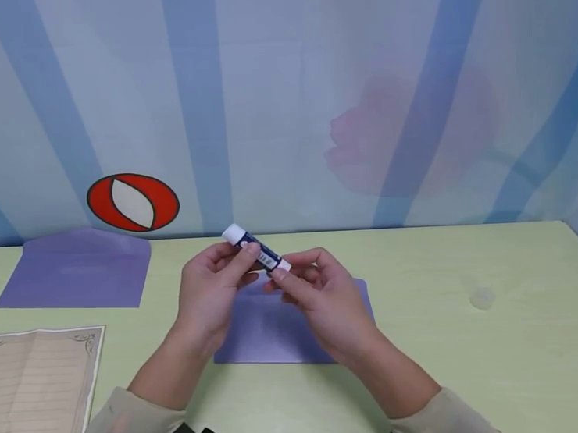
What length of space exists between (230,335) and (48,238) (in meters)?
0.348

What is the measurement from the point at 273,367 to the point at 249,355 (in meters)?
0.034

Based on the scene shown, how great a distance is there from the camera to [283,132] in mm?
551

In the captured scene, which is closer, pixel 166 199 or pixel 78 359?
pixel 78 359

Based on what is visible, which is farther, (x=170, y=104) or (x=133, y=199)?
(x=133, y=199)

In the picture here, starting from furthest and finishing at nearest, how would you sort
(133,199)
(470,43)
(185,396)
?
(133,199) > (470,43) > (185,396)

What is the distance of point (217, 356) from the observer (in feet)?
1.741

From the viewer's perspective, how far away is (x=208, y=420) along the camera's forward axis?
1.544ft

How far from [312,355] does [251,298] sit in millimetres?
123

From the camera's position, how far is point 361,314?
431 mm

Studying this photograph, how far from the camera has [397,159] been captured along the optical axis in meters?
0.597

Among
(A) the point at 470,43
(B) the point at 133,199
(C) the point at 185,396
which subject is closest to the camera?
(C) the point at 185,396

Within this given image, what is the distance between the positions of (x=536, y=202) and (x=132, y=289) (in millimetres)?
663

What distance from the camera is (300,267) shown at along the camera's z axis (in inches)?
19.82

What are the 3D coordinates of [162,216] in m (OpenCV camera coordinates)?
(-0.208, 0.001, 0.644)

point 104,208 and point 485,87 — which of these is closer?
point 485,87

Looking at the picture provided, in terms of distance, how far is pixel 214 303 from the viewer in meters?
0.409

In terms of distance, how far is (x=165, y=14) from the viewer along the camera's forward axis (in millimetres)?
400

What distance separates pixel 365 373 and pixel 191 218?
1.208 feet

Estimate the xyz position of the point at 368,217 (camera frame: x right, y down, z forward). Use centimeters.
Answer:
(13.1, 0.1, 70.1)

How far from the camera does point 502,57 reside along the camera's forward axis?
496 mm

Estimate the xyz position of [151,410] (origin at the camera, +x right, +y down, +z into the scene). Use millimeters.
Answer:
(-125, 195, 360)

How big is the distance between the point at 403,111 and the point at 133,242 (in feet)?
1.492
